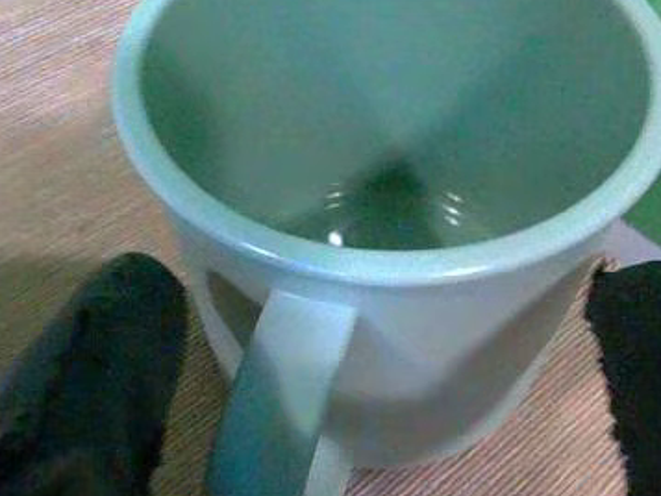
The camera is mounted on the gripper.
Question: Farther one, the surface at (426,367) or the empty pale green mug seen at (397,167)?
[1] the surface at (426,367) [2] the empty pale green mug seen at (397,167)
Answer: 2

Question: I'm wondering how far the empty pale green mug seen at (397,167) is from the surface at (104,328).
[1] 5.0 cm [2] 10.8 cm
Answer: 2

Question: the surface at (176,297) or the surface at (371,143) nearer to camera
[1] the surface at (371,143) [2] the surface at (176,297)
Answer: 2

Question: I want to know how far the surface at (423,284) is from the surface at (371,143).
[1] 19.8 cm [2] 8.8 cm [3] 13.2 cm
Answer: 2

